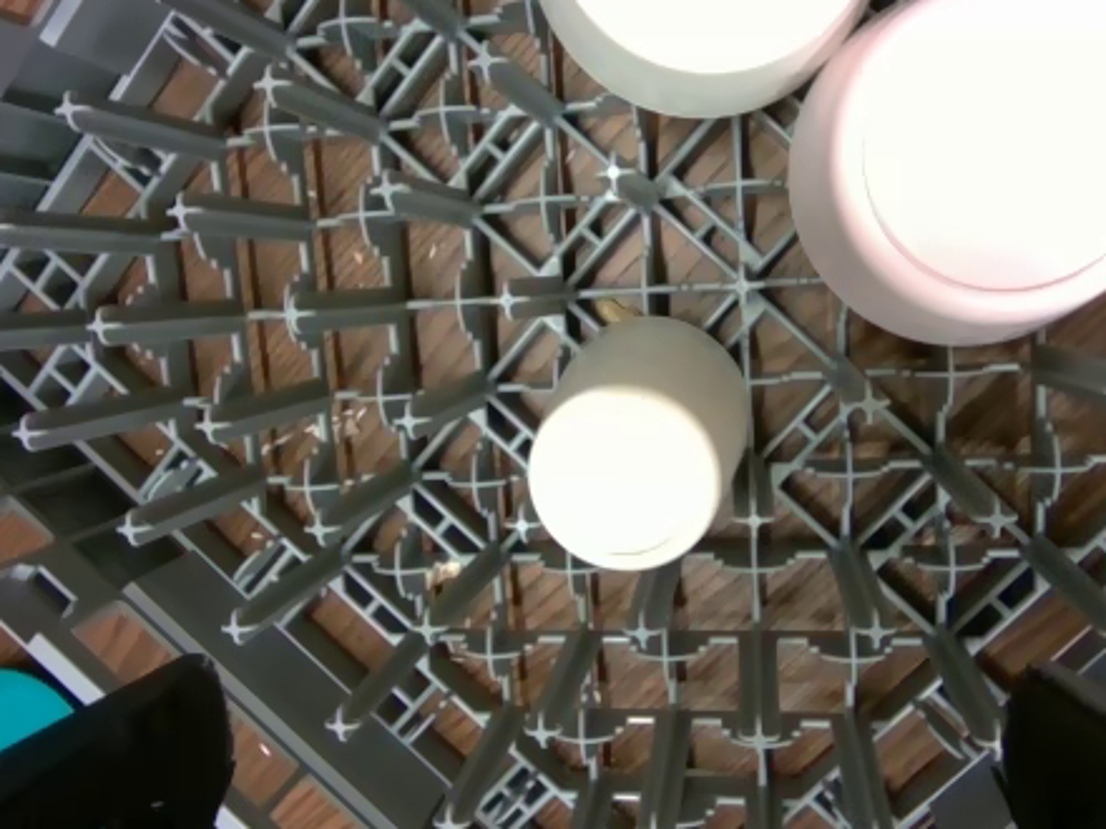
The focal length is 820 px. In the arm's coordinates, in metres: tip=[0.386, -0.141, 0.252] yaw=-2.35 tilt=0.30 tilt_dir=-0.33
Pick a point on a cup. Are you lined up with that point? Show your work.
Cup: at (991, 146)
Where the gripper would land: (682, 449)
Gap right in the picture ≈ 0.083 m
Gap up in the picture ≈ 0.086 m
Picture right, in the arm's axes = (cos(yaw), sin(yaw)) = (cos(-2.35), sin(-2.35)) = (-0.703, -0.711)
Picture up, in the arm's axes = (-sin(yaw), cos(yaw)) = (0.711, -0.703)
Move = gap right · picture right + gap up · picture up = 0.083 · (-0.703, -0.711) + 0.086 · (0.711, -0.703) = (0.003, -0.119) m
Goal = tip + move = (0.386, -0.141) + (0.003, -0.119) = (0.389, -0.260) m
Distance to move = √(0.003² + (-0.119)²) = 0.119 m
Lined up (within 0.02 m)? 0.119 ≥ 0.02, so no
